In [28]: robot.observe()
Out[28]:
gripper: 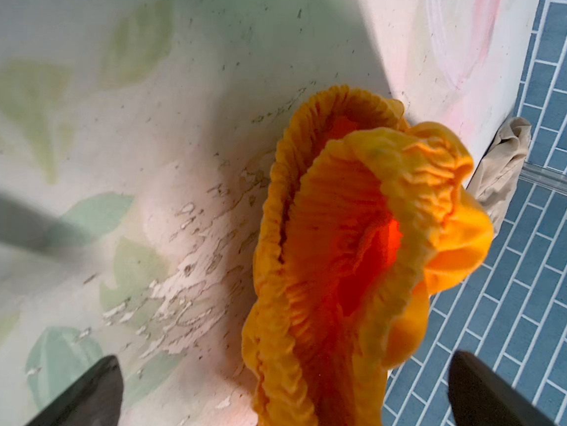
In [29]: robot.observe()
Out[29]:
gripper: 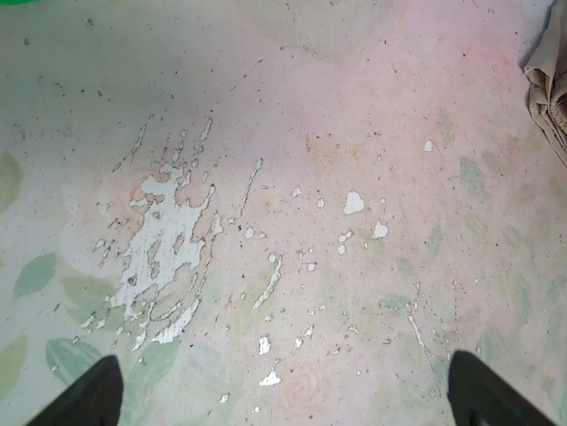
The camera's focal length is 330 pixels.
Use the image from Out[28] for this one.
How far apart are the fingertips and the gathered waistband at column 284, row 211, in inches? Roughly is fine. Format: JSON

{"answer_in": 2}

